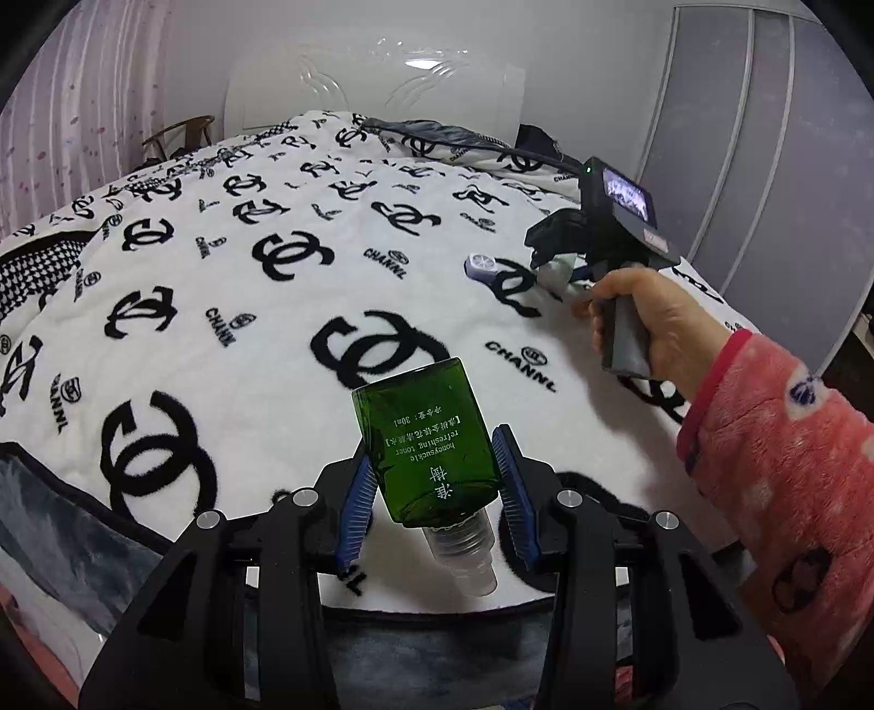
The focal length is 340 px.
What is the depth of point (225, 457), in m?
0.16
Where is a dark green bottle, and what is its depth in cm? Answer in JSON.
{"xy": [420, 420], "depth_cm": 9.8}
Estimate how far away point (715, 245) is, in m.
1.42
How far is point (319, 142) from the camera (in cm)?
77.7
